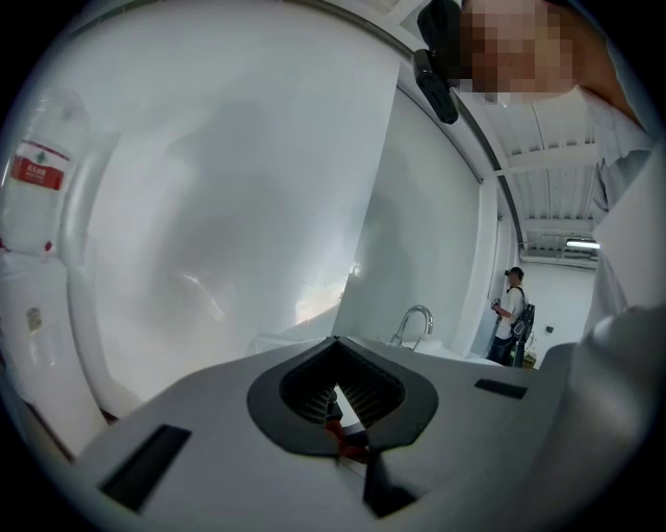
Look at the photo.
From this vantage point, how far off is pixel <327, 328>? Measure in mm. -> 515 mm or so.
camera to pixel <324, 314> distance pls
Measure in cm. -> 50.5 cm, roughly.
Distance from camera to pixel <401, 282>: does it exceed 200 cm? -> no
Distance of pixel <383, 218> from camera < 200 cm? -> yes
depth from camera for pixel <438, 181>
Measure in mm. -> 988 mm from the camera.
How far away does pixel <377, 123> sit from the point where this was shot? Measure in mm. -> About 537 mm.
